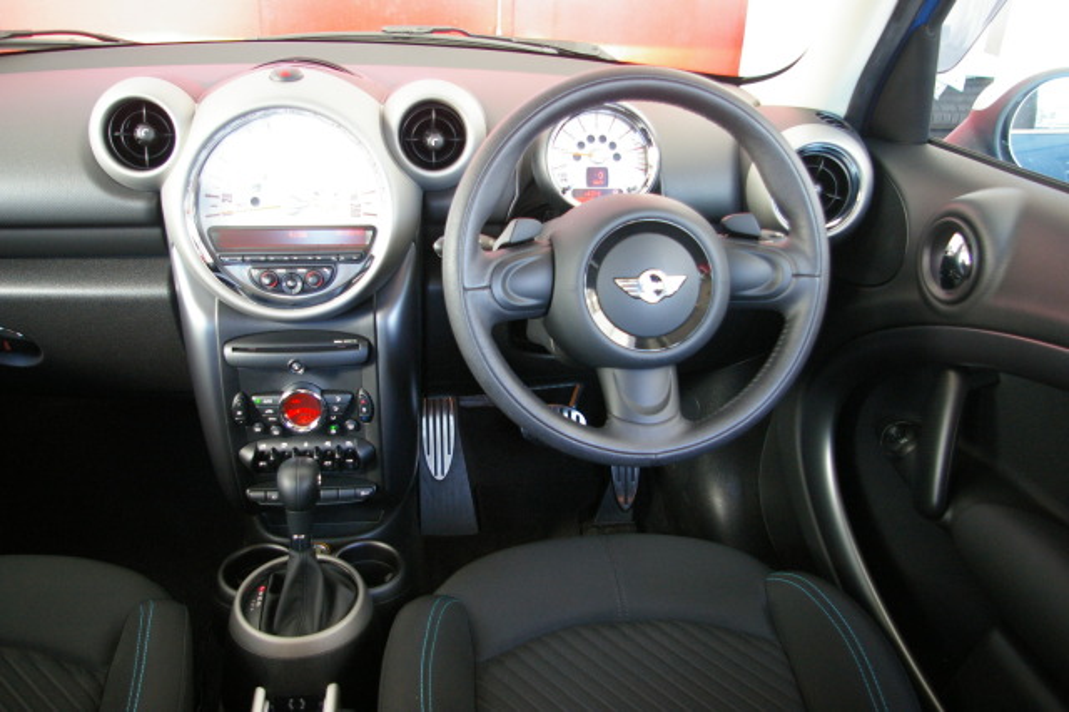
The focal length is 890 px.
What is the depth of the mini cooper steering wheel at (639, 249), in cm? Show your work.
Edges: (634, 66), (634, 466)
Physical size ≈ 38.2 cm
Size in pixels = 466 − 66 = 400 px
Depth = focal length × physical size ÷ size in pixels = 890 × 38.2 ÷ 400 = 85.0 cm
